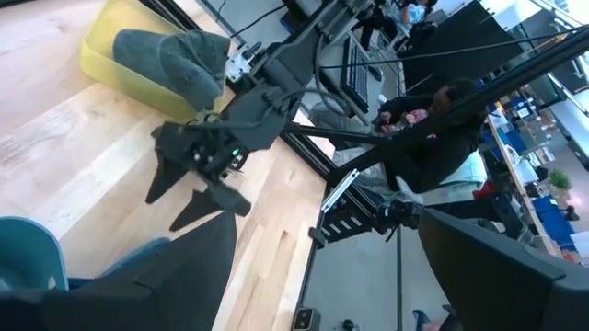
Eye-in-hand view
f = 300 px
(1) For this image, determine the depth of the point at x=407, y=257.
Solution: ~115 in
(2) I need the actual distance from the point at x=132, y=142 to the point at x=299, y=58, not the on-screen one.
Solution: ~13 in
(3) Quick one: depth of the point at x=14, y=138?
Solution: ~16 in
(4) What distance separates the point at x=153, y=218 from the camera?
Solution: ~19 in
(5) Let me know the depth of the point at x=363, y=160.
Solution: ~33 in
(6) what is the distance from camera to the point at x=147, y=233 minus the distance to the point at x=299, y=58
Solution: ~3 in
(7) What depth does the camera see the point at x=132, y=142 at?
Solution: ~21 in
(8) Can you measure the point at x=153, y=218 to the point at x=14, y=138?
Solution: ~8 in
